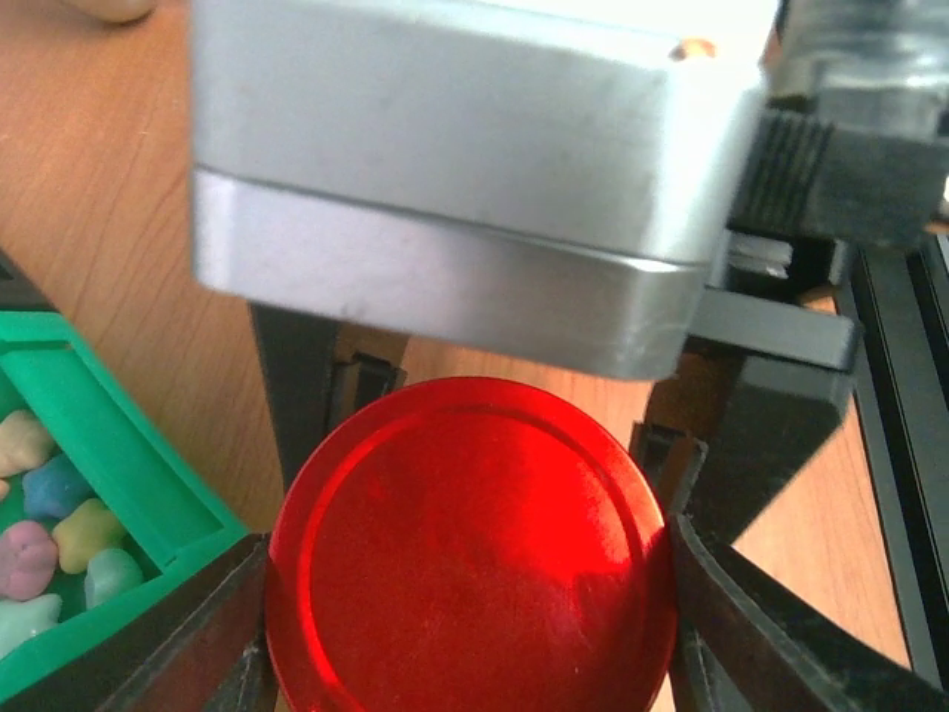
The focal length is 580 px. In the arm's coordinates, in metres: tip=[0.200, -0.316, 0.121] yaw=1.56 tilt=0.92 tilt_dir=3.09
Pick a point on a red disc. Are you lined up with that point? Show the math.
Red disc: pixel (469, 548)
Spot straight below the gripper: (473, 568)
Error right in the image ≈ -0.001 m
Error up in the image ≈ 0.001 m
Image right, in the arm's axes = (cos(yaw), sin(yaw)) = (cos(1.56), sin(1.56)) = (0.011, 1.000)
Image up, in the arm's axes = (-sin(yaw), cos(yaw)) = (-1.000, 0.011)
Move = error right * image right + error up * image up = -0.001 * (0.011, 1.000) + 0.001 * (-1.000, 0.011) = (-0.001, -0.001) m
Target = tip + move = (0.200, -0.316) + (-0.001, -0.001) = (0.199, -0.317) m
Distance to move = sqrt((-0.001)^2 + (-0.001)^2) = 0.001 m
Lined up (within 0.02 m)? 0.001 < 0.02, so yes
